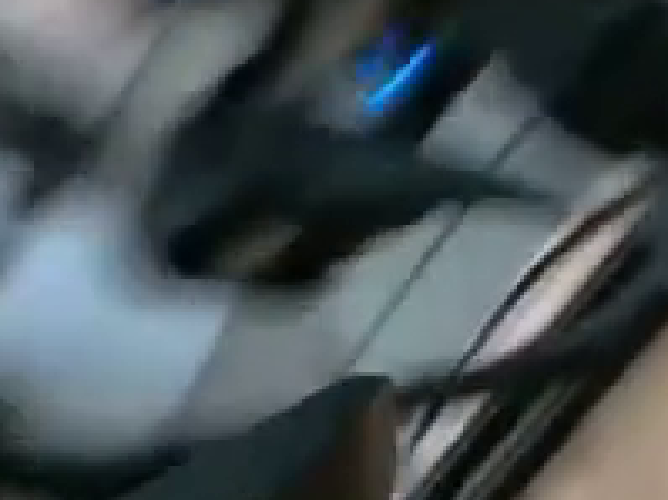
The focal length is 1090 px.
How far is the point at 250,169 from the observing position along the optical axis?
0.24 meters

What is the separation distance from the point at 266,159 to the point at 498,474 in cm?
49.0

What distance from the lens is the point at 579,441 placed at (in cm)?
64.8

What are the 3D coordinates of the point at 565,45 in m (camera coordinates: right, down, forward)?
(0.112, -0.101, 0.527)

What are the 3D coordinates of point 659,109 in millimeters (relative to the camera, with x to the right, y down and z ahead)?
(167, -74, 548)

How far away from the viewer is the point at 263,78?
25.2 centimetres

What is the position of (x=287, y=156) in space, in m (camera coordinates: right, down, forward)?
(-0.009, -0.020, 0.239)

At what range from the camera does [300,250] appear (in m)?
0.26

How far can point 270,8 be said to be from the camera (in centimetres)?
25.0

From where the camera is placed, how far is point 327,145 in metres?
0.24

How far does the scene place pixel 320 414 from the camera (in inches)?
3.89

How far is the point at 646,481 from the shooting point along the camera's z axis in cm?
57.3

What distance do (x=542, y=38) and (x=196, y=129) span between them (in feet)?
1.03

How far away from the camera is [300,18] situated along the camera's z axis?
25.1cm
